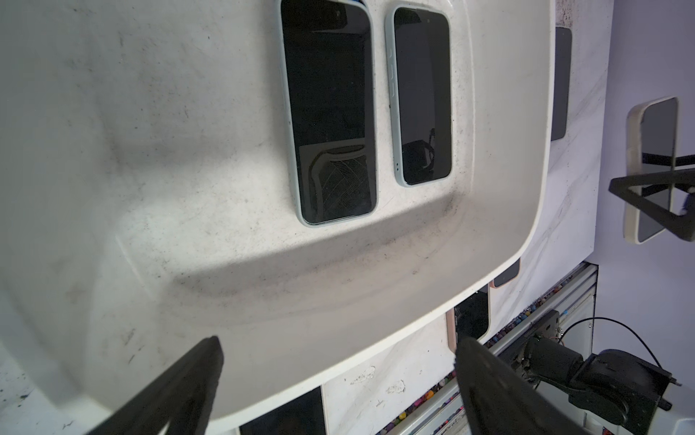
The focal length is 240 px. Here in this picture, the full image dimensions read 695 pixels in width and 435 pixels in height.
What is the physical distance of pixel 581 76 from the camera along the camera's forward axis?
1.402ft

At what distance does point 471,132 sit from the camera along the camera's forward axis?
293mm

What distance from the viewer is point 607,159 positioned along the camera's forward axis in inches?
20.25

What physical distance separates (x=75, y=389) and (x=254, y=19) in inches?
8.10

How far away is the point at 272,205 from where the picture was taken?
0.192 metres

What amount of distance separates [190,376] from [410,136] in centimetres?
23.4

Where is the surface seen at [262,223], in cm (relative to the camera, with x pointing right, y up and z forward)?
(-6.2, -0.7, 18.9)

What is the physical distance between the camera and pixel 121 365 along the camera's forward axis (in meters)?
0.108

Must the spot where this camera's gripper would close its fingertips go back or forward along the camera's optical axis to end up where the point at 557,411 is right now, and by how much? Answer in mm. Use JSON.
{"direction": "back", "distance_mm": 31}

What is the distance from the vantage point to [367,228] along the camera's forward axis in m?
0.239

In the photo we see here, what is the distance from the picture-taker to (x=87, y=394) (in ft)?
0.297

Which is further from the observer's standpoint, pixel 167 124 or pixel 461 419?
pixel 461 419

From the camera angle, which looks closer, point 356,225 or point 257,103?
point 257,103

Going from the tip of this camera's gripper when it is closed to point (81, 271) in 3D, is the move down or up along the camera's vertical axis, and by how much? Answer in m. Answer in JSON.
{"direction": "up", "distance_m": 0.027}

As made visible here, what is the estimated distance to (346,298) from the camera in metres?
0.197

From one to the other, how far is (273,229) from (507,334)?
449 mm

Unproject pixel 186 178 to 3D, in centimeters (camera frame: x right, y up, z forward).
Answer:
(-10.3, 2.2, 16.2)

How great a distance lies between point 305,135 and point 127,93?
0.107 metres

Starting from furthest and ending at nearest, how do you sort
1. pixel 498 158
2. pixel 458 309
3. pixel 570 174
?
1. pixel 570 174
2. pixel 458 309
3. pixel 498 158

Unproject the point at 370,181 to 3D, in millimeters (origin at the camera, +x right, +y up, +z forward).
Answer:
(25, 27, 215)

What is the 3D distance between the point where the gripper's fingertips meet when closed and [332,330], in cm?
7.5

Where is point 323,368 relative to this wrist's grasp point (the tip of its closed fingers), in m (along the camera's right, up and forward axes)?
(-0.011, -0.032, 0.044)

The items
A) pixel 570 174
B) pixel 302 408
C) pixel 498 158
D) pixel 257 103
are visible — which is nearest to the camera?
pixel 257 103

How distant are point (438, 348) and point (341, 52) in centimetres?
33.5

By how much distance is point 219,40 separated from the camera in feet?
0.527

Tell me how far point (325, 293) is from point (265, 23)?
0.636 ft

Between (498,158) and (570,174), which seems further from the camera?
(570,174)
